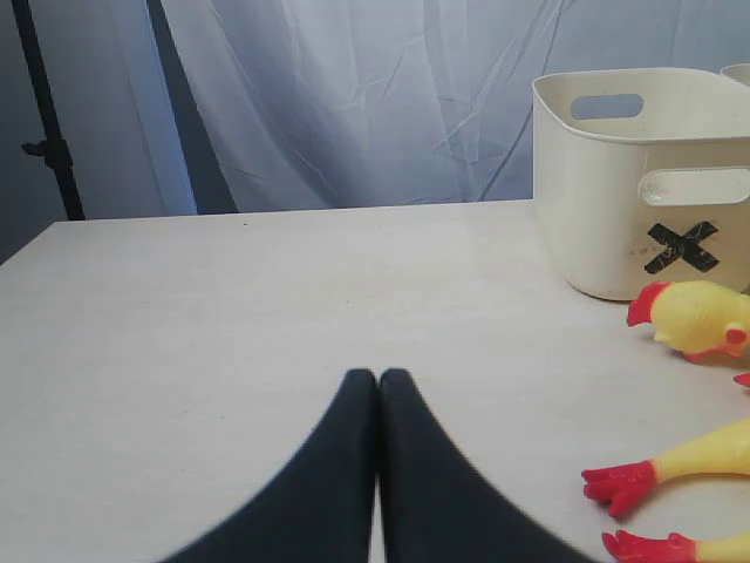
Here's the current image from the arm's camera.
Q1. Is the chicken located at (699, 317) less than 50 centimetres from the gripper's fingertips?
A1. Yes

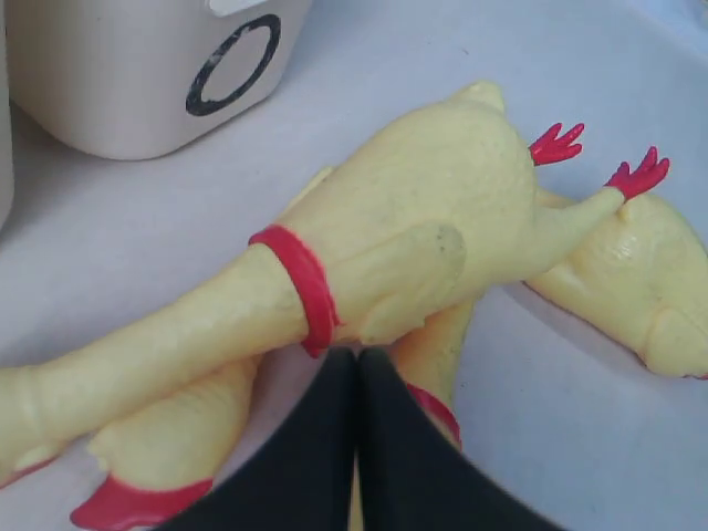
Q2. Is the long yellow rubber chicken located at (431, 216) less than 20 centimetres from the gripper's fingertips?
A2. Yes

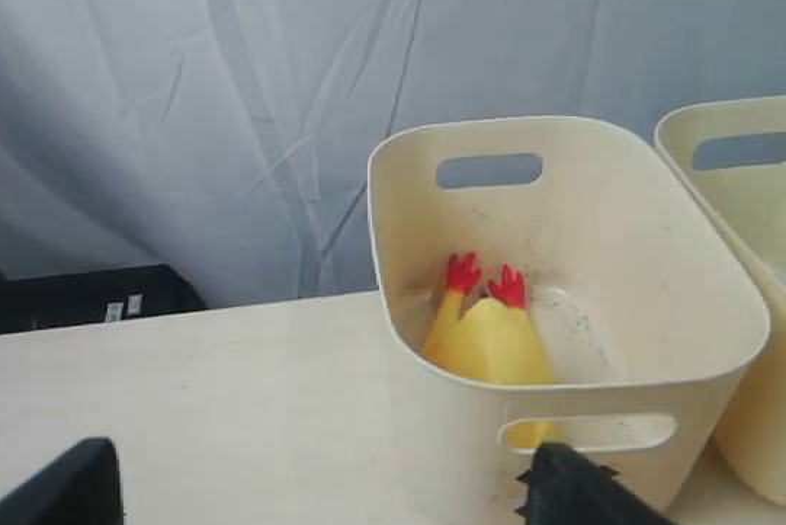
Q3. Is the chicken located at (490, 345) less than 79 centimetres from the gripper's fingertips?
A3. Yes

